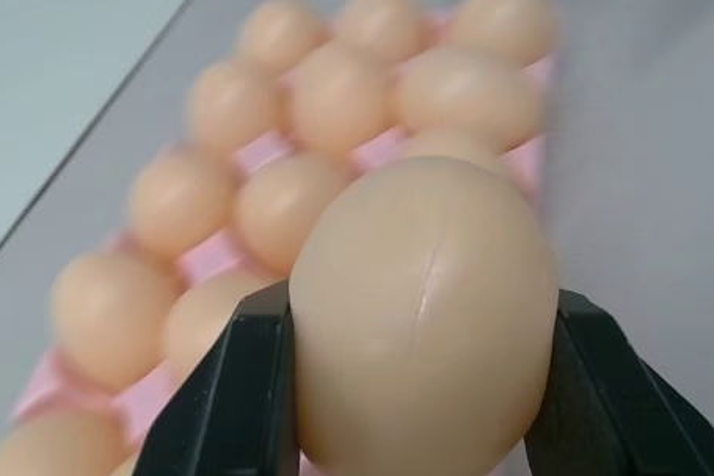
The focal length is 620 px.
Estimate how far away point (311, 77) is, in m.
0.214
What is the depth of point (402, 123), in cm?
19.8
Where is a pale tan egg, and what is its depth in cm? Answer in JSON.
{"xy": [424, 283], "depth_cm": 7.6}
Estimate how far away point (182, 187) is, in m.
0.198
